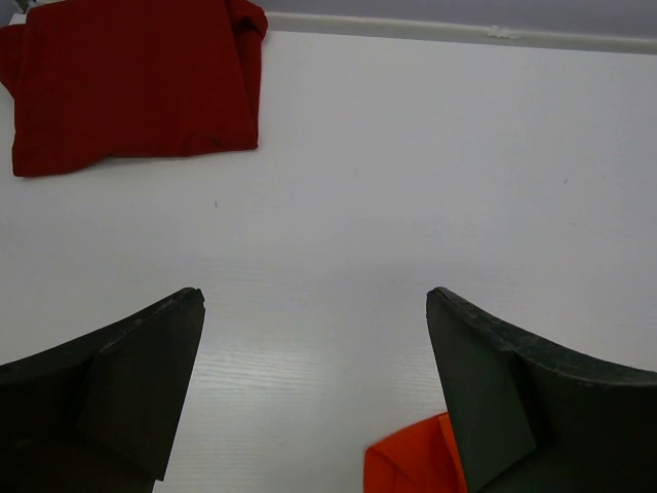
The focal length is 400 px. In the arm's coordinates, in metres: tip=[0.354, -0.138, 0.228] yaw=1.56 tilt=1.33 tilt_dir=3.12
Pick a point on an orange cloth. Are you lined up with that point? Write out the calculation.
Orange cloth: at (414, 461)
Where the gripper would land if it went straight down: (311, 376)
Gap right in the image ≈ 0.080 m
Gap up in the image ≈ -0.065 m
Image right, in the arm's axes = (cos(yaw), sin(yaw)) = (cos(1.56), sin(1.56)) = (0.011, 1.000)
Image up, in the arm's axes = (-sin(yaw), cos(yaw)) = (-1.000, 0.011)
Move = gap right * image right + gap up * image up = 0.080 * (0.011, 1.000) + (-0.065) * (-1.000, 0.011) = (0.066, 0.079) m
Target = tip + move = (0.354, -0.138) + (0.066, 0.079) = (0.420, -0.059) m
Distance to move = sqrt(0.066^2 + 0.079^2) = 0.103 m
Lined up (within 0.02 m)? 0.103 >= 0.02, so no
